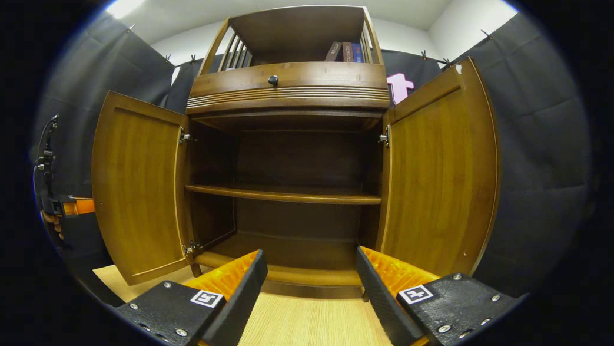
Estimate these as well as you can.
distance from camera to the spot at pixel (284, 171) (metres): 0.853
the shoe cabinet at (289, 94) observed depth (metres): 0.426
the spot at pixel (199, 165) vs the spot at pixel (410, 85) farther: spot at pixel (410, 85)
